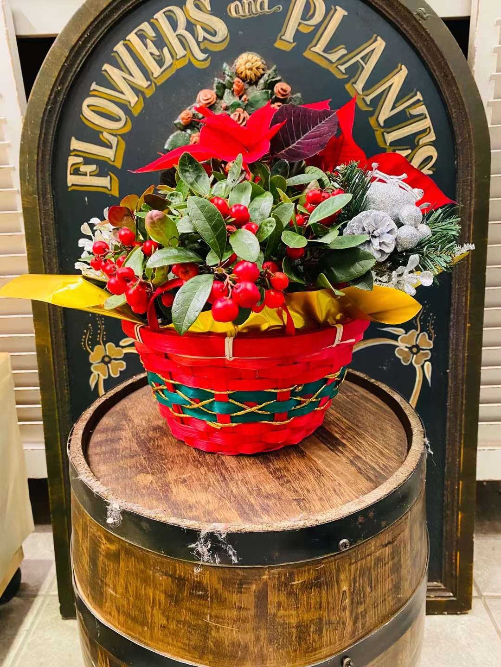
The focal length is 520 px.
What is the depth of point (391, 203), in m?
0.69
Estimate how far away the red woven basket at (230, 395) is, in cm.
72.9
